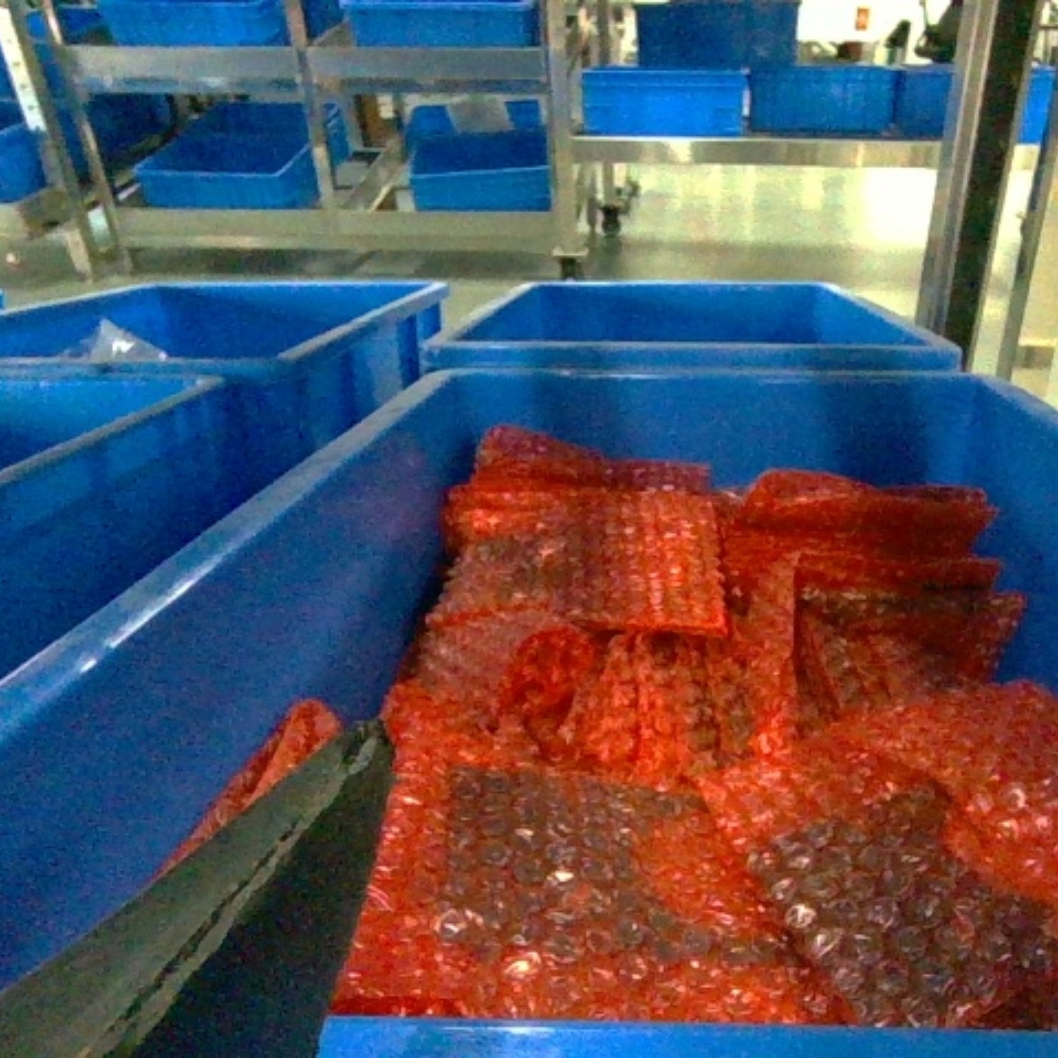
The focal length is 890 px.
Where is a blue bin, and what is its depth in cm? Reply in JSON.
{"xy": [549, 325], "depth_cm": 96.5}
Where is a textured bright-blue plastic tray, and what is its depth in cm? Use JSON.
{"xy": [228, 633], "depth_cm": 27.3}
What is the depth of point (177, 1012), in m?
0.06
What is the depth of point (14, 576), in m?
0.37
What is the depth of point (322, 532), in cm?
34.6
